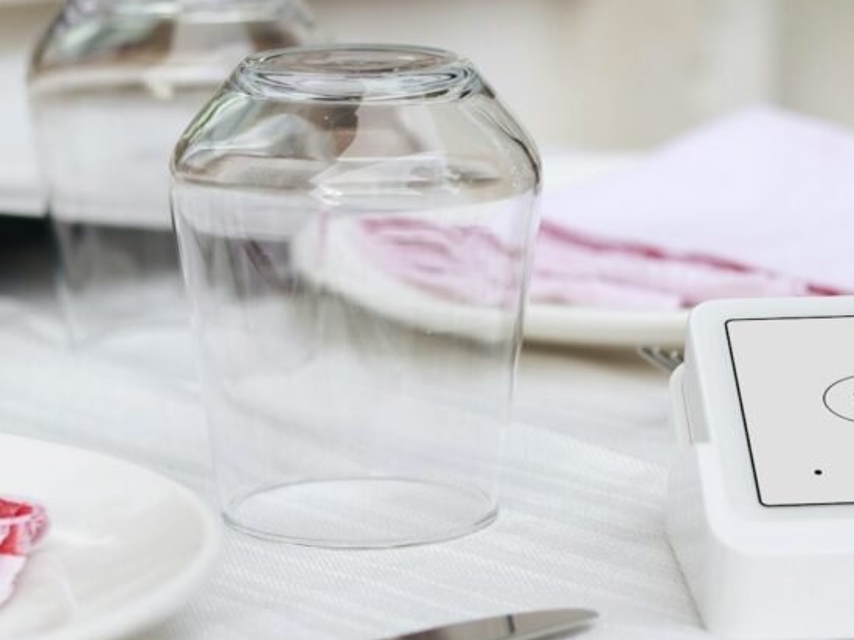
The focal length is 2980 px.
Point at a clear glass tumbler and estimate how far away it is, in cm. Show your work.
Pixel: (357, 289)
Endpoints: (353, 45), (357, 542)
Size in pixels = √((357 − 353)² + (542 − 45)²) = 497 px
Physical size ≈ 12.3 cm
Distance = focal length × physical size / size in pixels = 2980 × 12.3 / 497 = 73.8 cm
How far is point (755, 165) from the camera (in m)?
1.01
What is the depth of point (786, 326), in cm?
71.4
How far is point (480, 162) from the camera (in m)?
0.72
